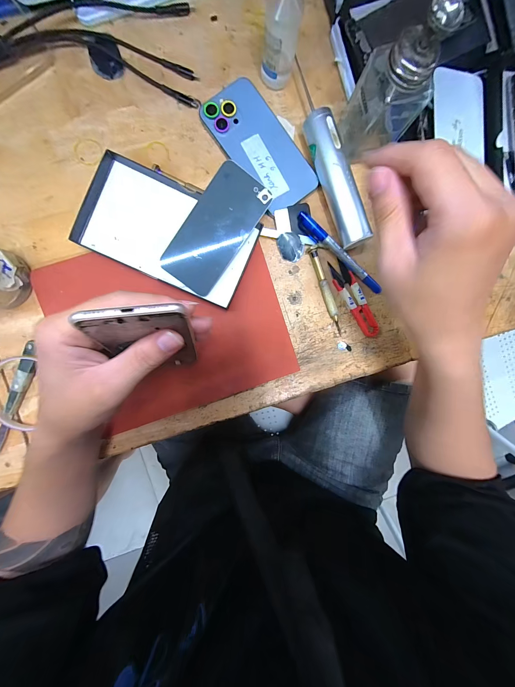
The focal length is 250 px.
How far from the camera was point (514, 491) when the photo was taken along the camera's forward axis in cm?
107.8

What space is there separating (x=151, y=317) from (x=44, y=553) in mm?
296

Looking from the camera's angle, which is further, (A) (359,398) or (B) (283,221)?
(A) (359,398)

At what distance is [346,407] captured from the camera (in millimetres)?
416

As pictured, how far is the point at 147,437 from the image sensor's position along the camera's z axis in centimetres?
29.4

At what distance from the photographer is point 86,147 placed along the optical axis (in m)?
0.274

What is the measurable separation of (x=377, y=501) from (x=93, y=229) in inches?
23.22

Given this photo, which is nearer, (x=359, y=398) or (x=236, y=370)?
(x=236, y=370)

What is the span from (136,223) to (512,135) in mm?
439

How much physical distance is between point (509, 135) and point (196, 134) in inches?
14.17

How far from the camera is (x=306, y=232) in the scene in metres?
0.289

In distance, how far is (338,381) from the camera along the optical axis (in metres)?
0.310

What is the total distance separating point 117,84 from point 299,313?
322 millimetres

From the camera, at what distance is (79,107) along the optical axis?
10.74 inches

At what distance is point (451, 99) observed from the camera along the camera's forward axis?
27.4cm

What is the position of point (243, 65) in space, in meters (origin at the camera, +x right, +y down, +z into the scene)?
(-0.016, -0.317, 0.285)

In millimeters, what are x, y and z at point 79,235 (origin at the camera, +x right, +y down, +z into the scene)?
(-187, -113, 263)

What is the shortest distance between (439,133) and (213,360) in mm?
352

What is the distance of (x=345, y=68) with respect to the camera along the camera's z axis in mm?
286

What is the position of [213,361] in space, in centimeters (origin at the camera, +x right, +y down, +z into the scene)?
(-5.1, 2.0, 28.6)

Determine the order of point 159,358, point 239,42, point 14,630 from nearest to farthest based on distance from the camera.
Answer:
point 159,358, point 14,630, point 239,42

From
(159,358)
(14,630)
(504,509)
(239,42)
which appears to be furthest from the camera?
(239,42)

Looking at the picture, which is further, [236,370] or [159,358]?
[236,370]
